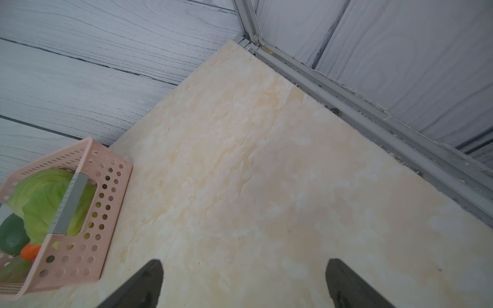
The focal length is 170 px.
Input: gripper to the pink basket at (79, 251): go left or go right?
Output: left
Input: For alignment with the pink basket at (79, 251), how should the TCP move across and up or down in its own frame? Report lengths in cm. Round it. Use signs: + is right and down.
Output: -22, 12
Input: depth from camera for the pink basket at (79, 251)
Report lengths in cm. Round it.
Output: 23
